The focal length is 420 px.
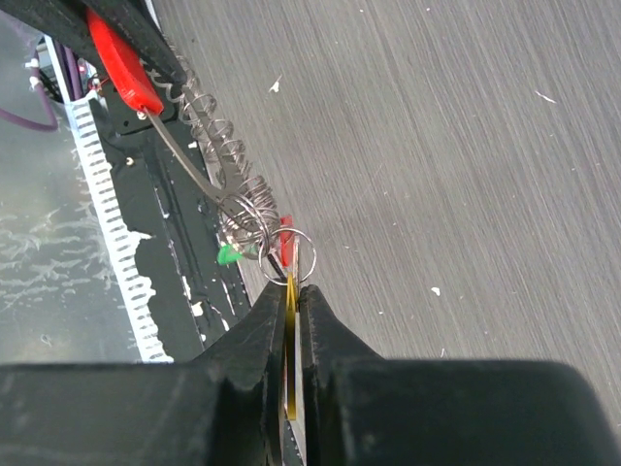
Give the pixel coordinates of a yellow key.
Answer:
[290, 387]

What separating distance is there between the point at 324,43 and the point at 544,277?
0.347 meters

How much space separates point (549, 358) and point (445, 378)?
0.490m

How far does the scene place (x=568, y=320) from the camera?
0.444 m

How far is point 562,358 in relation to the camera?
44.2cm

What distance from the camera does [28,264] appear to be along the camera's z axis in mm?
447

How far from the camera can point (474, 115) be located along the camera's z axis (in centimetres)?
45.8

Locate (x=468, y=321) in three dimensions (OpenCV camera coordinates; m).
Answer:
(0.167, 0.094, 0.445)

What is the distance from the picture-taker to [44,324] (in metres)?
0.443

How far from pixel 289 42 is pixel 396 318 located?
1.060 feet

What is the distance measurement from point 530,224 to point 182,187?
0.376 metres

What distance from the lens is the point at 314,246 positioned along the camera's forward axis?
0.450m

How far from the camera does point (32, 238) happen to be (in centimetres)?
44.9

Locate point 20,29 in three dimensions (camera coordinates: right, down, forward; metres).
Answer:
(-0.326, -0.229, 0.464)

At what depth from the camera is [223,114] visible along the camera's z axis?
46.0 cm
